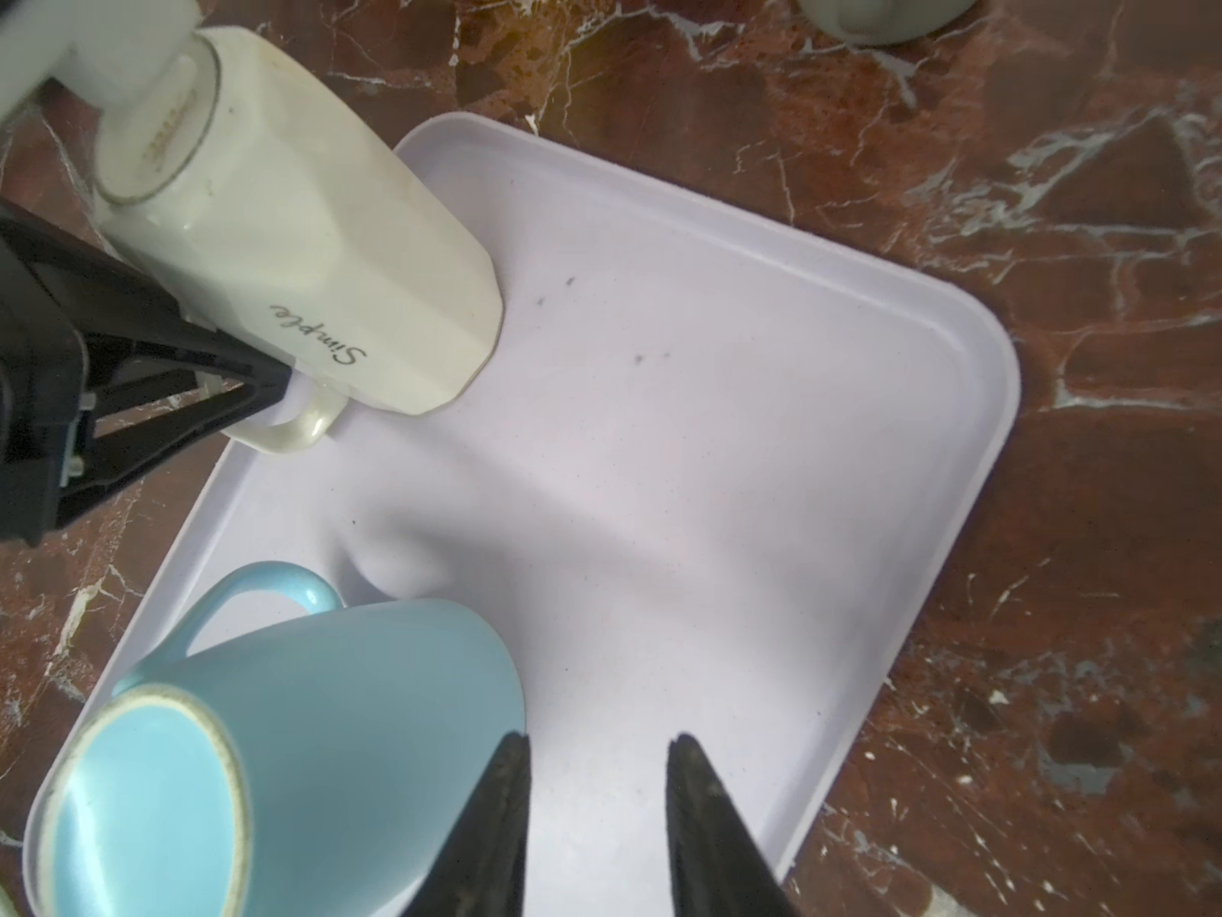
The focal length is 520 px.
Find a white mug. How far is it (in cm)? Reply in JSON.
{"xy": [256, 199], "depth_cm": 13.7}
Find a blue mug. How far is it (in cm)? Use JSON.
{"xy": [266, 778], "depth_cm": 10.5}
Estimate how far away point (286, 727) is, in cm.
11.4
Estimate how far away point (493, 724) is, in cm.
17.1
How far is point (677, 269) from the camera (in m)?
0.206
